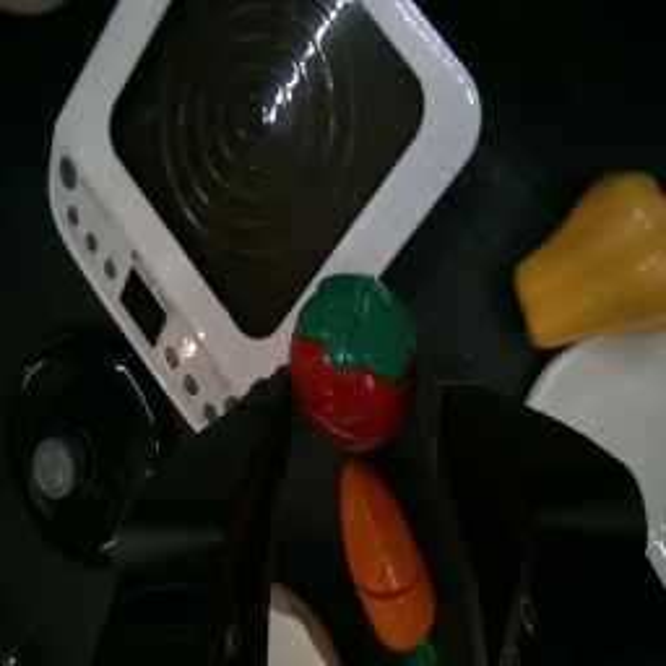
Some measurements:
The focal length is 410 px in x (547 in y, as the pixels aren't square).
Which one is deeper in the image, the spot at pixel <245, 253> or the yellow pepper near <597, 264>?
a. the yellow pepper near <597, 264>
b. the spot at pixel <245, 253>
b. the spot at pixel <245, 253>
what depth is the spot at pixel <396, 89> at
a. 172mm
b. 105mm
a. 172mm
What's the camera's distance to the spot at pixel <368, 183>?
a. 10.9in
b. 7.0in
b. 7.0in
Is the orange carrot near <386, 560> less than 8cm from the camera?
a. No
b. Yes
a. No
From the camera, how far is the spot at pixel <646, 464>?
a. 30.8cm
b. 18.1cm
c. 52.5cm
b. 18.1cm
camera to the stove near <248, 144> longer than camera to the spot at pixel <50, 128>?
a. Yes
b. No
b. No
